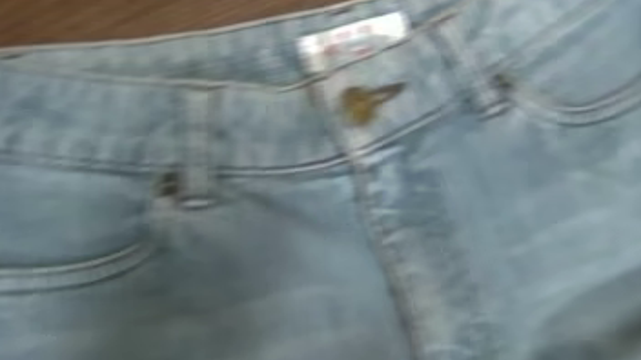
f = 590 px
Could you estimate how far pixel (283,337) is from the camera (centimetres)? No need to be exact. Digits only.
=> 28
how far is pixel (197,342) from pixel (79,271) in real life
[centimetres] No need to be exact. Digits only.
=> 6
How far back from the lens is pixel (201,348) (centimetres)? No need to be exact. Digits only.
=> 27
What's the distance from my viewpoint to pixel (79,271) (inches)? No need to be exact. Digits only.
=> 11
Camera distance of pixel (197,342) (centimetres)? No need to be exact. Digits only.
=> 27
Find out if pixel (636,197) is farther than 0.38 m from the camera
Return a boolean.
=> false
